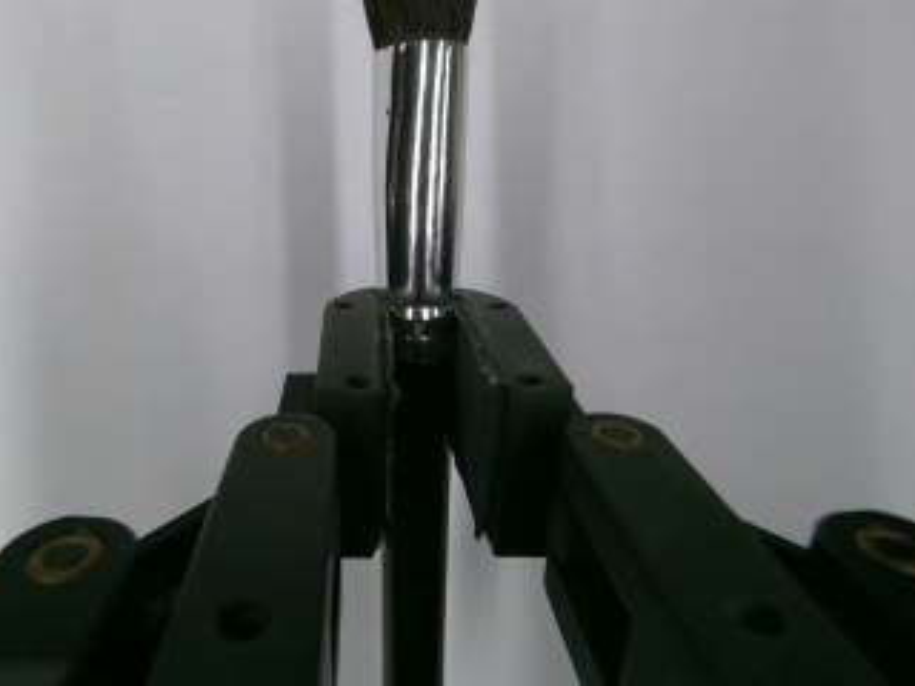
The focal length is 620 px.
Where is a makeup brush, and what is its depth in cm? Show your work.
Location: (413, 181)
Opposite edges: (376, 181), (461, 181)
Span in pixels = 461 - 376 = 85 px
Physical span ≈ 1.3 cm
Distance from the camera = focal length · physical span / span in pixels = 620 · 1.3 / 85 = 9.5 cm
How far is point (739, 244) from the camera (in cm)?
15.6
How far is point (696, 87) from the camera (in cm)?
15.7
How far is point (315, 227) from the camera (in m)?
0.158
